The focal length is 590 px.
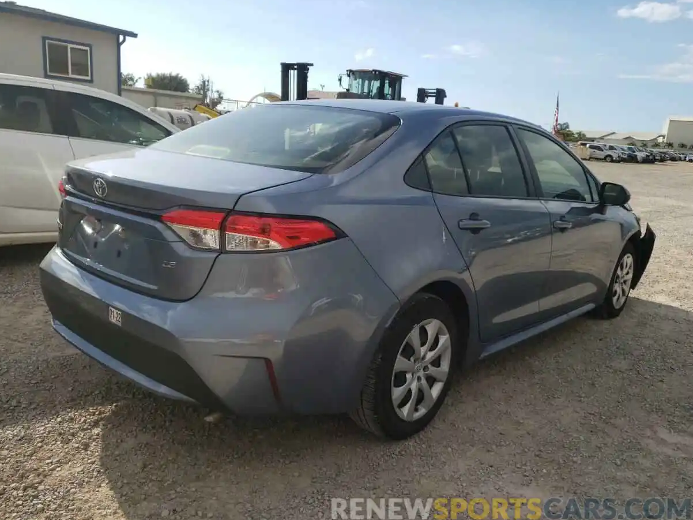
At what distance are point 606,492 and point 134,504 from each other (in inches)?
77.6

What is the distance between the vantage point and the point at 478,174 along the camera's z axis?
3.14m

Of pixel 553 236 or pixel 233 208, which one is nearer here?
pixel 233 208

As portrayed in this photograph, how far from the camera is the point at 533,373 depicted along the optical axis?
378 centimetres

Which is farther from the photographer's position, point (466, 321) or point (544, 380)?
point (544, 380)

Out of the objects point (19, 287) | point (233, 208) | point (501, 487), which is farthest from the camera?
point (19, 287)

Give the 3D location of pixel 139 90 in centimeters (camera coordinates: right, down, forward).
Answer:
(-895, -732, 2563)

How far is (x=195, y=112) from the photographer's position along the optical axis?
19191 mm

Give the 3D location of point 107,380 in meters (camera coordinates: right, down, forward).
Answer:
(-1.30, 0.65, 3.21)

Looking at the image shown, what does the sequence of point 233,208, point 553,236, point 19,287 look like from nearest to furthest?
1. point 233,208
2. point 553,236
3. point 19,287

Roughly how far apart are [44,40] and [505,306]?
58.5ft

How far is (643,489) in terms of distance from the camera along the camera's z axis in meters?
2.62

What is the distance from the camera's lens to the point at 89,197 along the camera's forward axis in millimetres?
2595

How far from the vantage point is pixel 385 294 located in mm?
2452

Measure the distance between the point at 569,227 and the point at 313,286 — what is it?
2.22 meters

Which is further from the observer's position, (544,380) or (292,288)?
(544,380)

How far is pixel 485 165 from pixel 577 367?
1605 mm

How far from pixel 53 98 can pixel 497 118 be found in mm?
3878

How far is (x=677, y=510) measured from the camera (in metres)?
2.50

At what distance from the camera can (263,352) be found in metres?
2.19

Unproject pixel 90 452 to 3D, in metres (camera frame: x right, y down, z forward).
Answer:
(-1.11, 0.83, 2.56)

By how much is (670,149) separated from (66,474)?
91.0m

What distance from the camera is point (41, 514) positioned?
2170 millimetres
